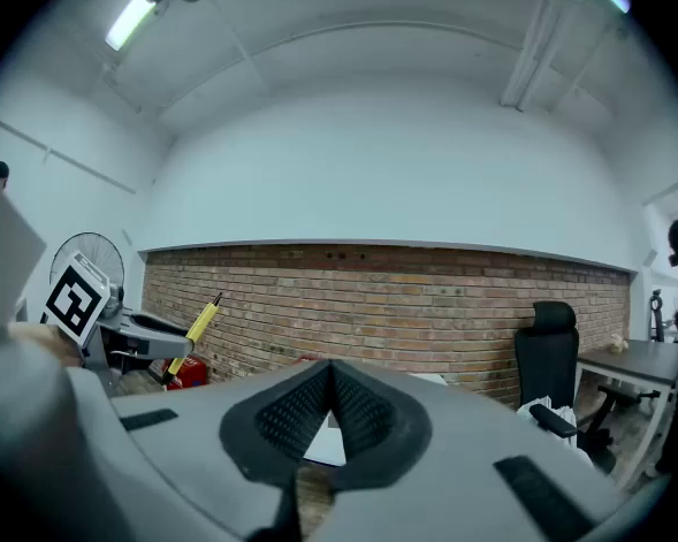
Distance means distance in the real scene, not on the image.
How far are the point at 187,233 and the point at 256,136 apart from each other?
92.2 cm

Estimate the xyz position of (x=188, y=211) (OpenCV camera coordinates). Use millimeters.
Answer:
(-1223, -482, 1102)

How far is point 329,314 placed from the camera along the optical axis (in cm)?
92.1

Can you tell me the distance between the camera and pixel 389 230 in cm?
79.4

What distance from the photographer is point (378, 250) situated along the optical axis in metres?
0.928

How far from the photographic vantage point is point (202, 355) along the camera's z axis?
1.036m

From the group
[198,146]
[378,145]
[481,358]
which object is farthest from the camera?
[198,146]

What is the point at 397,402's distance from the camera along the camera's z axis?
0.057 meters

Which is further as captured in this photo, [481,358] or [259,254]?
[259,254]

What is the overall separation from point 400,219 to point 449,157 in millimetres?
518

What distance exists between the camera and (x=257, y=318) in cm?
99.7

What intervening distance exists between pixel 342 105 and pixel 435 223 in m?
1.077

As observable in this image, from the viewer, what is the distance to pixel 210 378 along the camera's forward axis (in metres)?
0.995

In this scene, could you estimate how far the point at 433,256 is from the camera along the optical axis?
867mm

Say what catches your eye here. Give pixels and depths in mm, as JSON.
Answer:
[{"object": "point", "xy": [198, 328], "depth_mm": 199}]

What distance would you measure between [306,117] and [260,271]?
1135mm

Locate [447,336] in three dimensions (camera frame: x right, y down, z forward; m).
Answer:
(0.556, 0.339, 0.787)

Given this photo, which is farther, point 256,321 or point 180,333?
point 256,321
